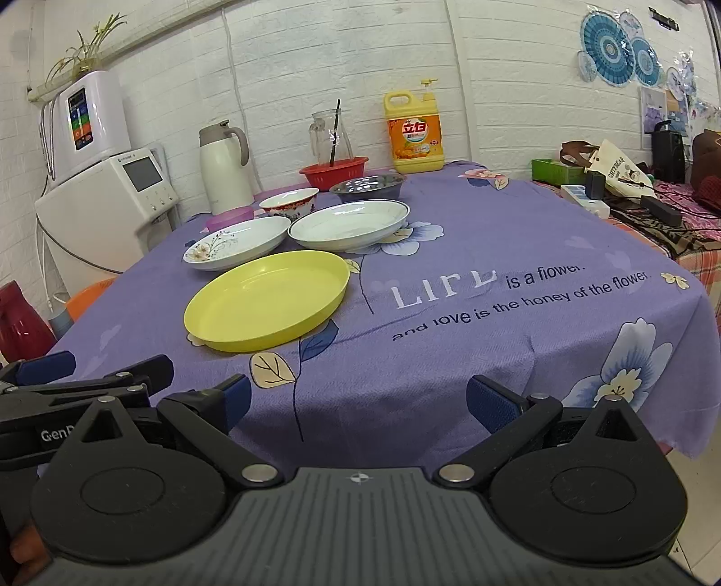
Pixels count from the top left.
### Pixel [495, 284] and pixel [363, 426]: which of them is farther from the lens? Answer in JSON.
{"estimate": "pixel [495, 284]"}

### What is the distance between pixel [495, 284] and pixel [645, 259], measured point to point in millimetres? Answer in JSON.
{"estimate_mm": 202}

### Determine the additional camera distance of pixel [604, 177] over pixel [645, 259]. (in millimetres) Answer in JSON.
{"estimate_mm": 339}

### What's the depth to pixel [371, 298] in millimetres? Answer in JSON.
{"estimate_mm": 319}

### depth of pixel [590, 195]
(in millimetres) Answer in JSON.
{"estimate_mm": 655}

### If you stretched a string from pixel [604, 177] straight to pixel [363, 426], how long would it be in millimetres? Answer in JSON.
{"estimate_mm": 799}

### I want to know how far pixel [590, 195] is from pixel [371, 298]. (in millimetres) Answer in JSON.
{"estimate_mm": 686}

